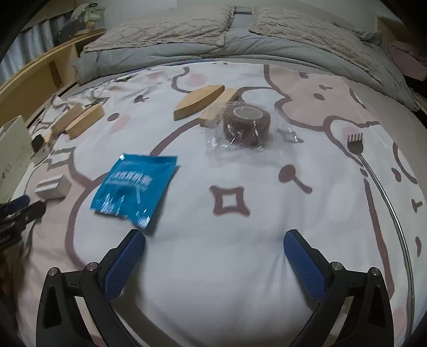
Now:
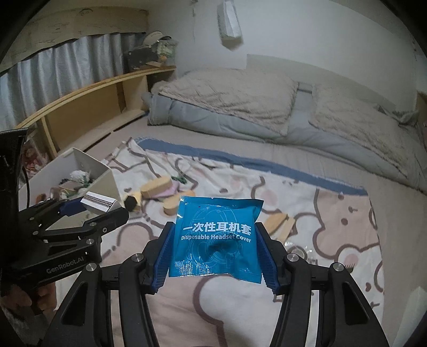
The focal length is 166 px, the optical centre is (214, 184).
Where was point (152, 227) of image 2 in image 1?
[54, 157]
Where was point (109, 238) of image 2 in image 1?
[21, 191]
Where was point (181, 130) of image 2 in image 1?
[109, 76]
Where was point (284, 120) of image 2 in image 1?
[219, 33]
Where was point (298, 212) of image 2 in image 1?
[243, 86]
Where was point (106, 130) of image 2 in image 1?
[41, 107]
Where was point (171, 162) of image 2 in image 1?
[88, 95]
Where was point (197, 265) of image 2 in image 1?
moved
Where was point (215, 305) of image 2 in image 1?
[93, 236]
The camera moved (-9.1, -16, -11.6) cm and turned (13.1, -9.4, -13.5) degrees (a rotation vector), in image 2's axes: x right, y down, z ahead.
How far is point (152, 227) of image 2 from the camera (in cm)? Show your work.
In image 1: (54, 157)
Lens distortion: too large to triangulate
Estimated depth ≈ 35.3 cm
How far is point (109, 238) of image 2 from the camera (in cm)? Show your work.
In image 1: (21, 191)
Lens distortion: too large to triangulate
Estimated depth ≈ 31.7 cm
